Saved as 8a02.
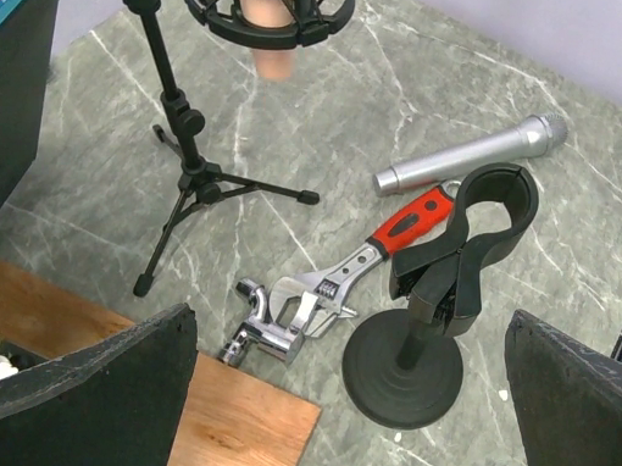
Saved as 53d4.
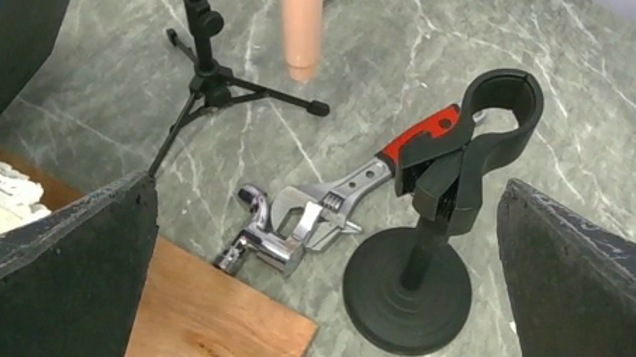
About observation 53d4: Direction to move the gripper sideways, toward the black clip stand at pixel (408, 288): right.
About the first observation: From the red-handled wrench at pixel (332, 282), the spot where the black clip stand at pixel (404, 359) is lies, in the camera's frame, 66 millimetres to the right, 64 millimetres down and 51 millimetres back.
